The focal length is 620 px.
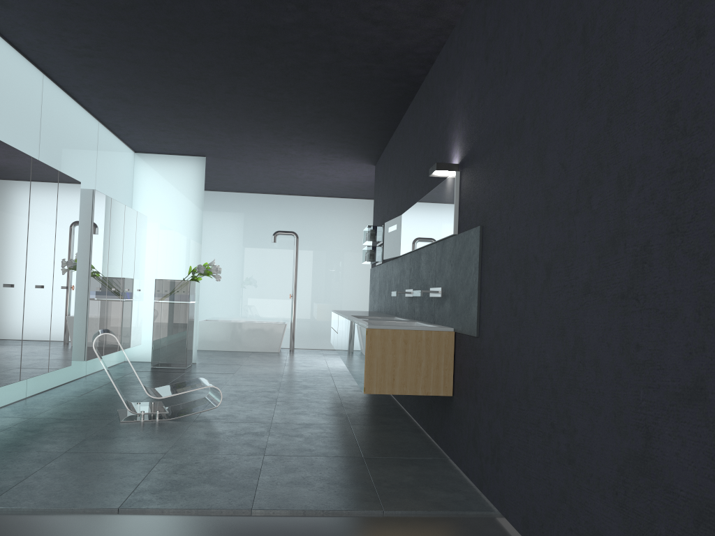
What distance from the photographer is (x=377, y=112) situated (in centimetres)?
823

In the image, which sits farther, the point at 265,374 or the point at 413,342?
the point at 265,374

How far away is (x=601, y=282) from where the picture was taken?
8.73 ft

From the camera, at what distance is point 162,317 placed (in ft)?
34.1

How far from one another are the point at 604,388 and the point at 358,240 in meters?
12.9

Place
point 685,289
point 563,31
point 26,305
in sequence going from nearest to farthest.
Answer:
point 685,289
point 563,31
point 26,305

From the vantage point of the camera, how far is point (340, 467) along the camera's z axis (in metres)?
4.73

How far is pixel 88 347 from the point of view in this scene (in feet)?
26.2

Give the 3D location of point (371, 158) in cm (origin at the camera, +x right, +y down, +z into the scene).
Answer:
(25, -218, 1095)

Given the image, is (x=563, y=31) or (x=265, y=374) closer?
(x=563, y=31)

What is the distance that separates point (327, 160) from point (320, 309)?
16.3 feet

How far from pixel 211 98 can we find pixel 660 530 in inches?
284

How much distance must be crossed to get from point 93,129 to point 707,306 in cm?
888

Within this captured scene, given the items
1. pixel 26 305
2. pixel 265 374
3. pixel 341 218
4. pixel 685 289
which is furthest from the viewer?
pixel 341 218

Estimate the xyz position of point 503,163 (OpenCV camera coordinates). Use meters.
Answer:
(0.95, -0.77, 4.06)

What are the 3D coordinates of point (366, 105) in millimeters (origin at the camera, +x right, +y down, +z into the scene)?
(113, -2269, 7988)

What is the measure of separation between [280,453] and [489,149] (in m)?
2.91

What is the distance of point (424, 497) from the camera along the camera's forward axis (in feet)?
13.5

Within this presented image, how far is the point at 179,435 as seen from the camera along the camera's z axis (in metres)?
5.59

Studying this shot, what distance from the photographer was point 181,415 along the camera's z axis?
20.6ft

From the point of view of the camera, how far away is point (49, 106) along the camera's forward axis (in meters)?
7.44

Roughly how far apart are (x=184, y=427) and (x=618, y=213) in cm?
465

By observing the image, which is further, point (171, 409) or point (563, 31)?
point (171, 409)
